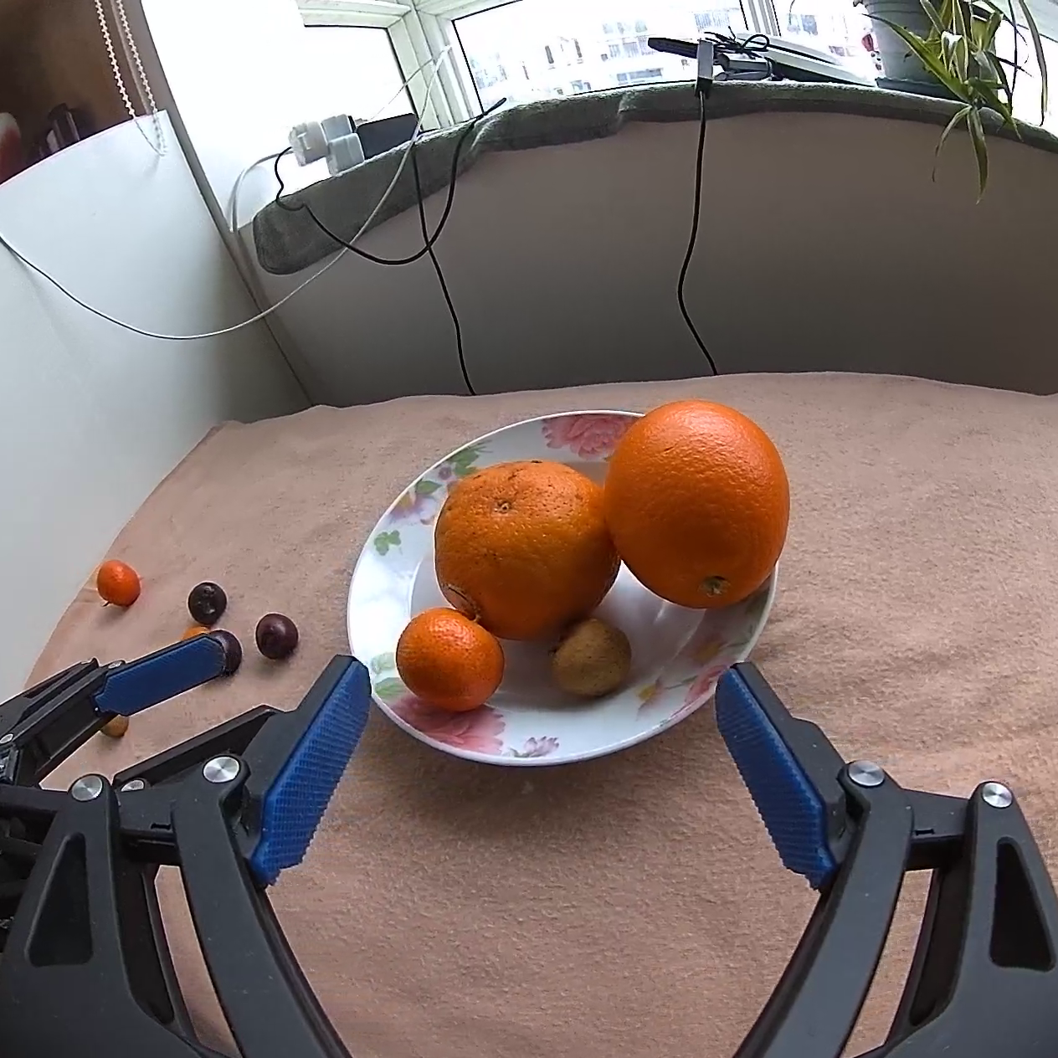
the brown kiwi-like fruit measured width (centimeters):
3
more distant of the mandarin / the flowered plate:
flowered plate
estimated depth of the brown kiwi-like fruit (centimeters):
17
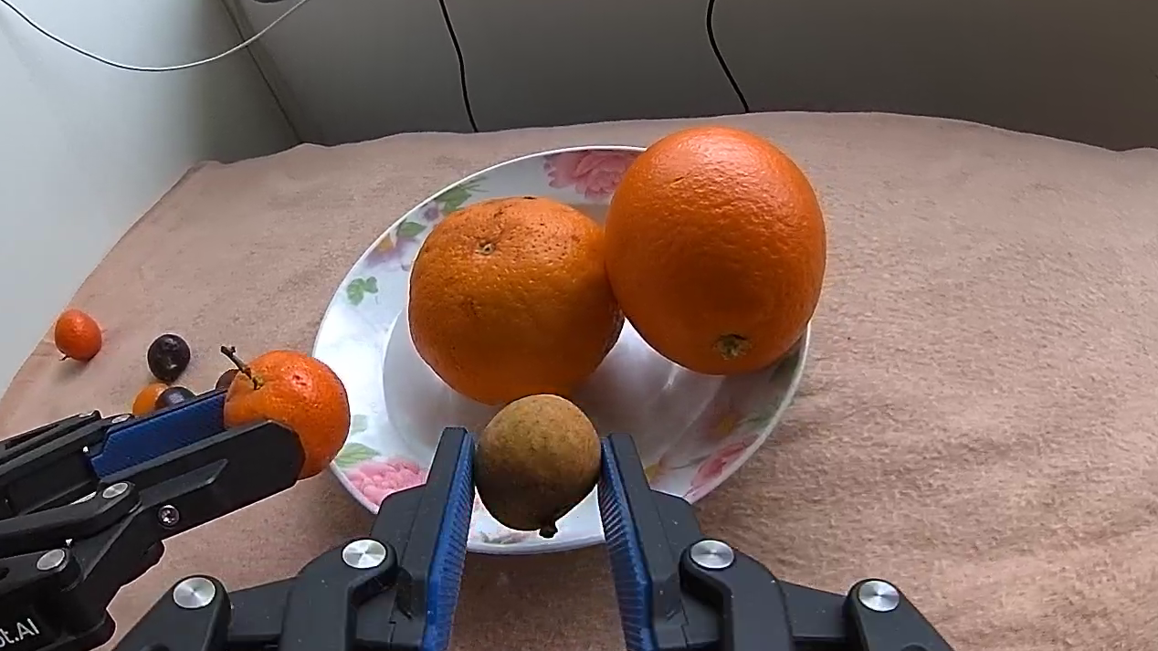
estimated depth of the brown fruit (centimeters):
11
